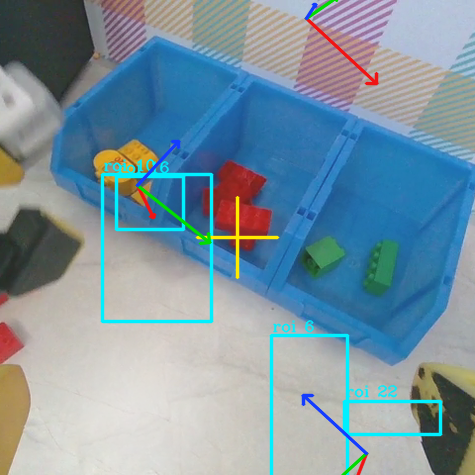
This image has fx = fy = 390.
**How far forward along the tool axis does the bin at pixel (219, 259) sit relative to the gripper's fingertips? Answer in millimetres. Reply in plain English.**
In the pointing direction, the distance still to close between the jaws and the bin at pixel (219, 259) is 314 millimeters.

